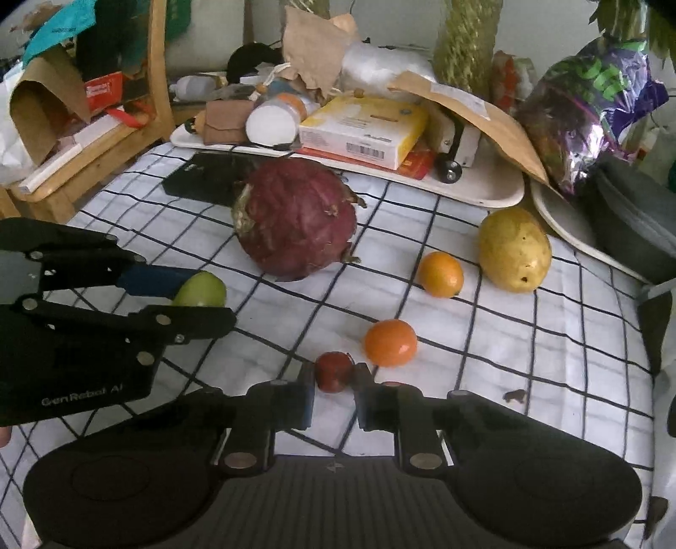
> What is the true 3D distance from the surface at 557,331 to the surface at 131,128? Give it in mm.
About 833 mm
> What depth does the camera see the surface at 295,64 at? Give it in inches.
About 10.6 in
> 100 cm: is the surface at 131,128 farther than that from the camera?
Nope
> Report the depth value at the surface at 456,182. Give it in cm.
About 27.3 cm
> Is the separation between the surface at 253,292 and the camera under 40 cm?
Yep
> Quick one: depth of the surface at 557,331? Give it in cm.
About 17.8 cm
